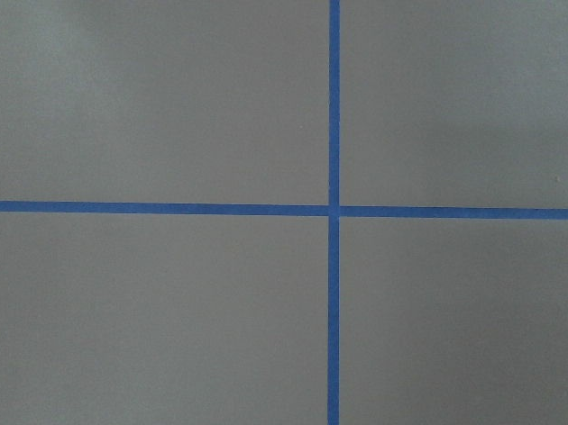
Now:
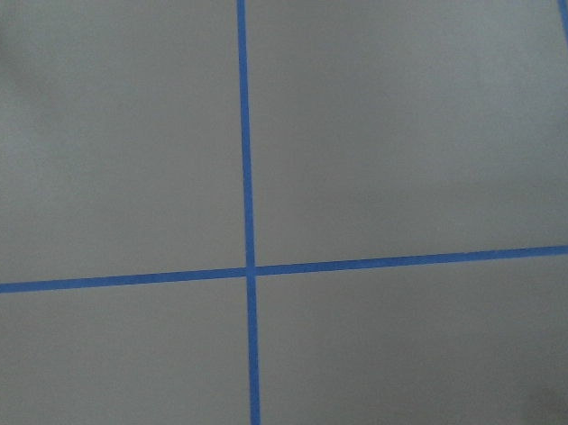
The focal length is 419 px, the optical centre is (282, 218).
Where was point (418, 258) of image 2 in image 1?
[532, 210]
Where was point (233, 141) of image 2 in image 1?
[321, 55]
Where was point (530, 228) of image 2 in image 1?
out of view
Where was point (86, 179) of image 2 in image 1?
[145, 89]
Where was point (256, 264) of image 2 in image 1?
[341, 203]
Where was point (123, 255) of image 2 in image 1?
[187, 181]
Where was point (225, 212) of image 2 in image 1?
[308, 139]
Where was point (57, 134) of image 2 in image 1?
[111, 33]
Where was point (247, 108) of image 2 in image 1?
[339, 15]
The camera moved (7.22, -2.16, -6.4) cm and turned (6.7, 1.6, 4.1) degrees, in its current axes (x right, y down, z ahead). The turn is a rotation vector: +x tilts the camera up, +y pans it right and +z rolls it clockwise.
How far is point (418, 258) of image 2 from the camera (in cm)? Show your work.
Same point in image 1: (532, 210)
Lens distortion: small
Without the rotation = (532, 210) rotated by (-6.7, -1.6, -4.1) degrees = (517, 242)
Parallax in x = 517 - 418 = 99 px
Pixels from centre = 517 - 282 = 235 px
Depth = (focal length * move right - pixels from centre * move ahead) / parallax = (419 * 7.22 - 235 * (-6.4)) / 99 = (3025.18 - (-1504)) / 99 = 4529.18 / 99 = 45.7 cm
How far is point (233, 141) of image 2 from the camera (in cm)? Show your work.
Same point in image 1: (321, 55)
Lens distortion: small
Without the rotation = (321, 55) rotated by (-6.7, -1.6, -4.1) degrees = (298, 108)
Parallax in x = 298 - 233 = 65 px
Pixels from centre = 298 - 282 = 16 px
Depth = (focal length * move right - pixels from centre * move ahead) / parallax = (419 * 7.22 - 16 * (-6.4)) / 65 = (3025.18 - (-102.4)) / 65 = 3127.58 / 65 = 48.1 cm
